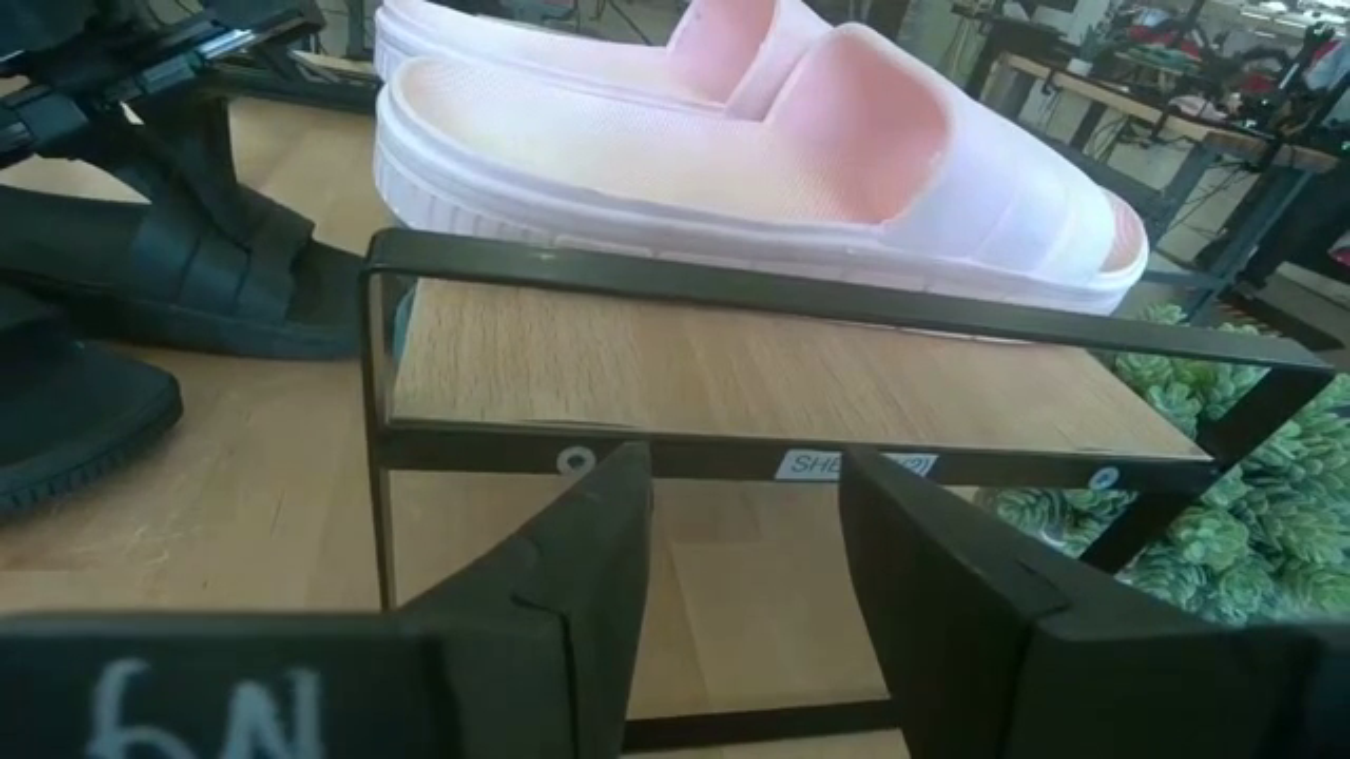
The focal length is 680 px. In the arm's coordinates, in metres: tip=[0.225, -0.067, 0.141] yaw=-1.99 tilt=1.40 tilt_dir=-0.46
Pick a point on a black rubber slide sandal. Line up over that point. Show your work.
Black rubber slide sandal: at (157, 283)
Going straight down, the gripper lands: below the picture
Offset right in the picture ≈ -0.232 m
Offset up in the picture ≈ 0.206 m
Picture right, in the arm's axes = (cos(yaw), sin(yaw)) = (cos(-1.99), sin(-1.99)) = (-0.407, -0.913)
Picture up, in the arm's axes = (-sin(yaw), cos(yaw)) = (0.913, -0.407)
Move = offset right * picture right + offset up * picture up = -0.232 * (-0.407, -0.913) + 0.206 * (0.913, -0.407) = (0.283, 0.128) m
Target = tip + move = (0.225, -0.067) + (0.283, 0.128) = (0.508, 0.061) m
Length of the move = sqrt(0.283^2 + 0.128^2) = 0.311 m
Already lined up (within 0.02 m)? 0.311 >= 0.02, so no
